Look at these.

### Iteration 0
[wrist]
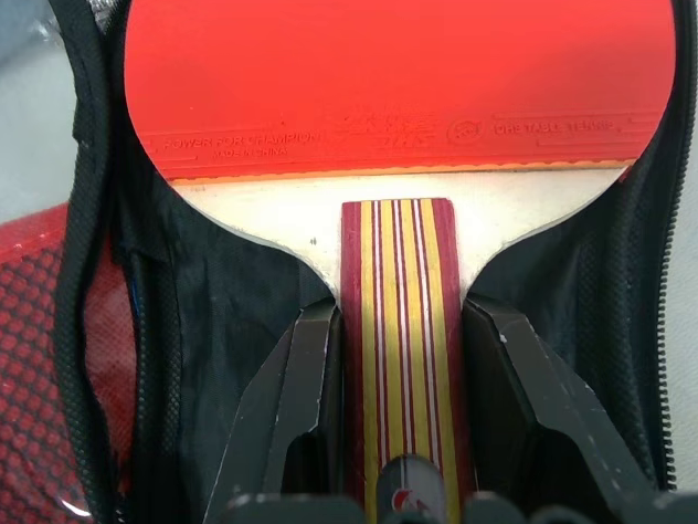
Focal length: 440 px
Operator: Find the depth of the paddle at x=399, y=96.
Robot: approximately 10.5 centimeters
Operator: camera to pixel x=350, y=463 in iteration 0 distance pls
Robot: approximately 7.8 centimeters

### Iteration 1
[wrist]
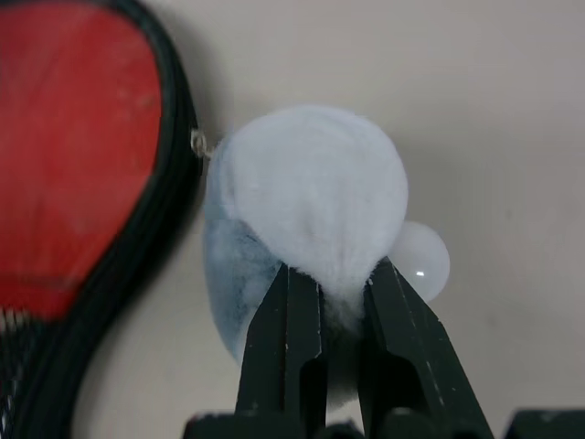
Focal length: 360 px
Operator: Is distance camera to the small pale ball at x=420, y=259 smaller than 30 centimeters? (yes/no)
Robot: yes

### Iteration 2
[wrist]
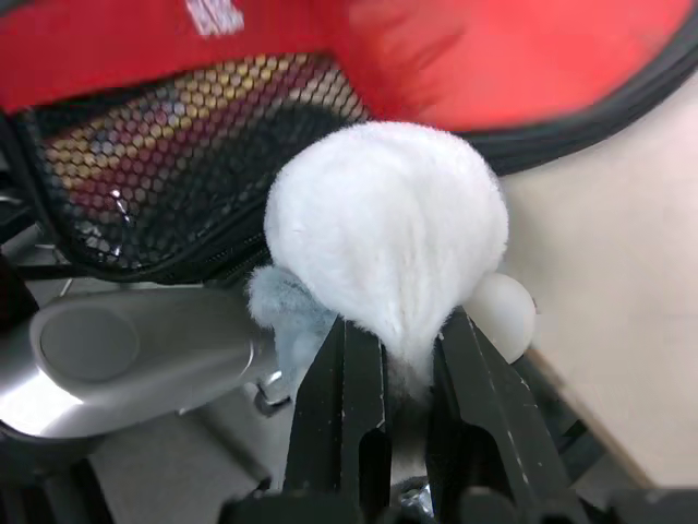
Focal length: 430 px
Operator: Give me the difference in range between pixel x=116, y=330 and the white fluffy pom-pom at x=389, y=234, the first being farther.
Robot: approximately 22.3 centimeters
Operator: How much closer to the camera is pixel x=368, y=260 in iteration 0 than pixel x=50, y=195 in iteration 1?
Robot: 6.5 centimeters
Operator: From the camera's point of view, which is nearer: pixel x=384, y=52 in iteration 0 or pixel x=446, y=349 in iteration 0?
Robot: pixel x=446, y=349 in iteration 0

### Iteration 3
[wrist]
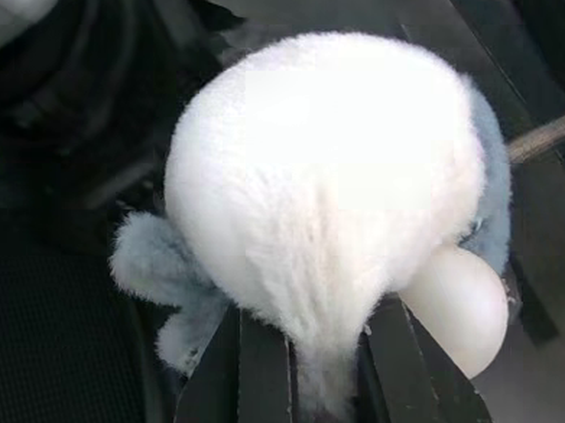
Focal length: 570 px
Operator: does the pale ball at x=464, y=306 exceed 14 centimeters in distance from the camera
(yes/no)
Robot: no
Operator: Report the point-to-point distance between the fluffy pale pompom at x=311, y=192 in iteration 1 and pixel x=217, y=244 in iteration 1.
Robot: approximately 3.5 centimeters
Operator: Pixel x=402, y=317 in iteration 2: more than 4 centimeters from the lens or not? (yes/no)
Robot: yes
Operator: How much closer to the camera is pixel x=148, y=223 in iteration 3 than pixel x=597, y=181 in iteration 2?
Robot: 4.9 centimeters
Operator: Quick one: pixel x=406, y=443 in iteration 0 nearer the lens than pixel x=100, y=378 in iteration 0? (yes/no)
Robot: yes
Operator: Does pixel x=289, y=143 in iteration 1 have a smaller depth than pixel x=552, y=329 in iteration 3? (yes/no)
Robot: yes
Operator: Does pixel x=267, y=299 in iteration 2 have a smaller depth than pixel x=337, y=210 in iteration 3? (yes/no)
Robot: no
